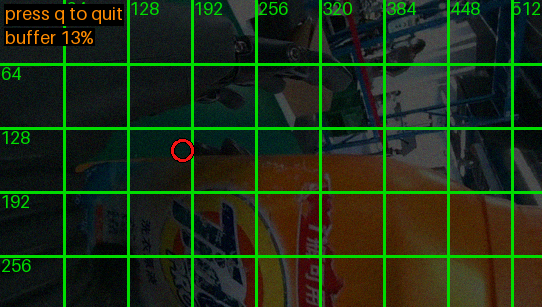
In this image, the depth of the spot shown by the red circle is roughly 0.47 metres.
